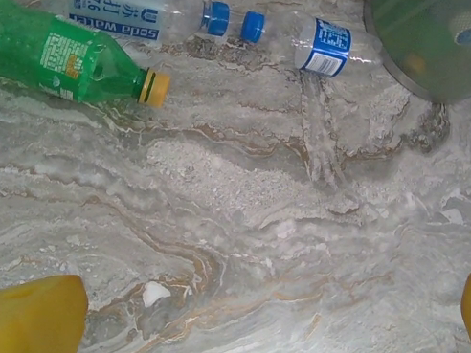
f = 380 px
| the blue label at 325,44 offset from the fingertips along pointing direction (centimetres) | 33.6 |
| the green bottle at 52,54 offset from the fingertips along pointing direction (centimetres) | 20.7 |
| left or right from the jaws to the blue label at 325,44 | right |
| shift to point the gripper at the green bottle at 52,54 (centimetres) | left by 16.1; up by 2.1 |
